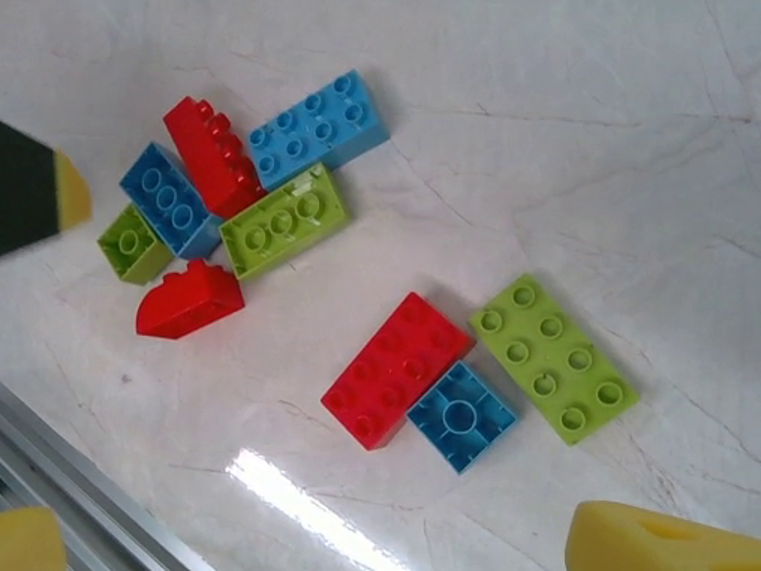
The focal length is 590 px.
How far ahead, along the approach direction, is the small blue square brick near x=457, y=415 from the gripper fingers (cm)? Answer: roughly 12.5 cm
How far is it from the fingertips to the lime eight-stud brick near x=568, y=378 (cm)? Answer: roughly 16.6 cm
Based on this wrist cam shot, is the small blue square brick near x=457, y=415 left of where the TCP is now? Answer: nope
